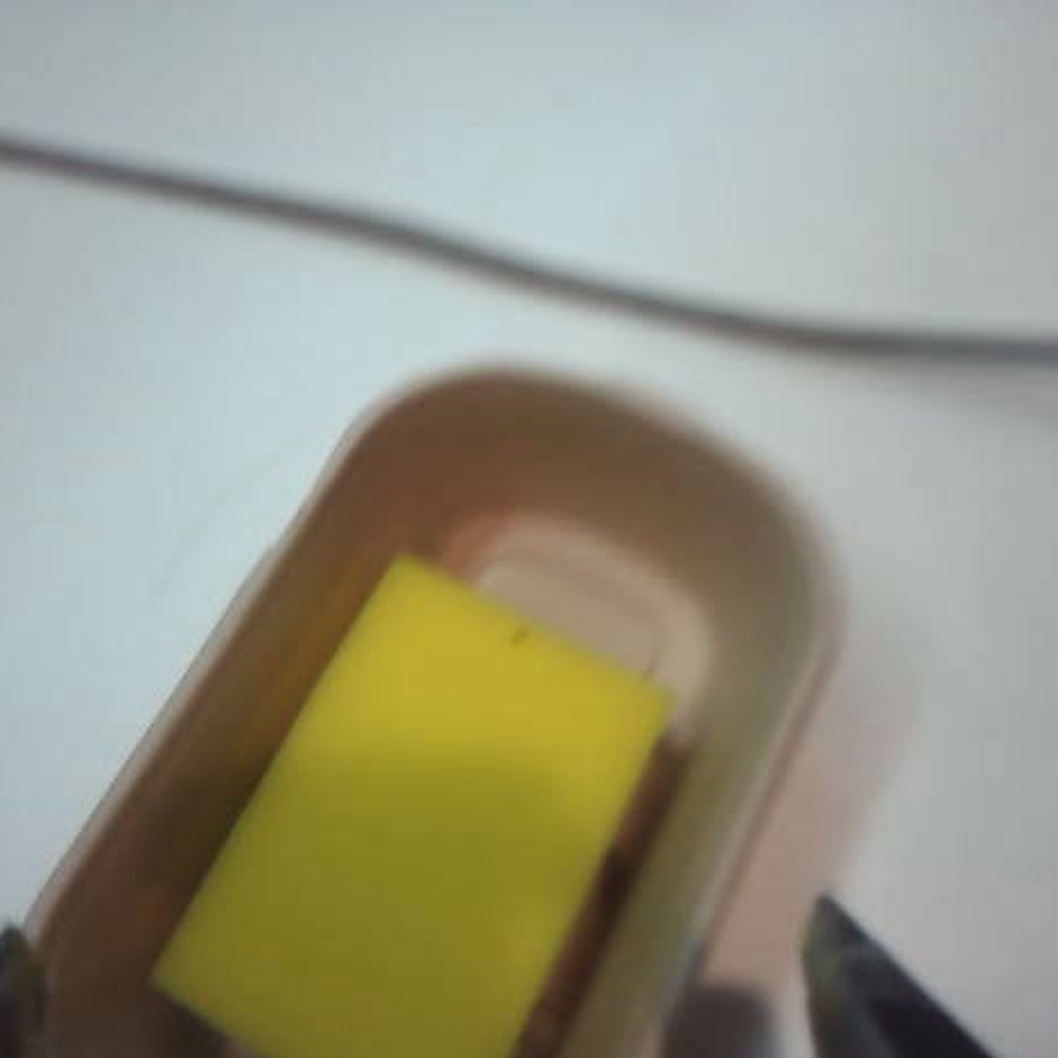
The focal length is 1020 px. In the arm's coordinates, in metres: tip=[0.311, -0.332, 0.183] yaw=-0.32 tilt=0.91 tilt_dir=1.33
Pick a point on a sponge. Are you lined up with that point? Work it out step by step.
Sponge: pixel (378, 916)
Going straight down, the gripper lands at: (517, 968)
Gap right in the picture ≈ -0.028 m
Gap up in the picture ≈ 0.009 m
Picture right, in the arm's axes = (cos(yaw), sin(yaw)) = (cos(-0.32), sin(-0.32)) = (0.949, -0.315)
Picture up, in the arm's axes = (-sin(yaw), cos(yaw)) = (0.315, 0.949)
Move = gap right × picture right + gap up × picture up = -0.028 × (0.949, -0.315) + 0.009 × (0.315, 0.949) = (-0.024, 0.017) m
Target = tip + move = (0.311, -0.332) + (-0.024, 0.017) = (0.287, -0.315) m
Length of the move = √((-0.024)² + 0.017²) = 0.029 m
Lined up (within 0.02 m)? 0.029 ≥ 0.02, so no
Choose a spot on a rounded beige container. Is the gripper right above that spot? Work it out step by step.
Rounded beige container: pixel (575, 503)
Going straight down, the gripper lands at: (517, 968)
Gap right in the picture ≈ 0.010 m
Gap up in the picture ≈ 0.109 m
Picture right, in the arm's axes = (cos(yaw), sin(yaw)) = (cos(-0.32), sin(-0.32)) = (0.949, -0.315)
Picture up, in the arm's axes = (-sin(yaw), cos(yaw)) = (0.315, 0.949)
Move = gap right × picture right + gap up × picture up = 0.010 × (0.949, -0.315) + 0.109 × (0.315, 0.949) = (0.044, 0.100) m
Target = tip + move = (0.311, -0.332) + (0.044, 0.100) = (0.355, -0.232) m
Length of the move = √(0.044² + 0.100²) = 0.109 m
Lined up (within 0.02 m)? 0.109 ≥ 0.02, so no
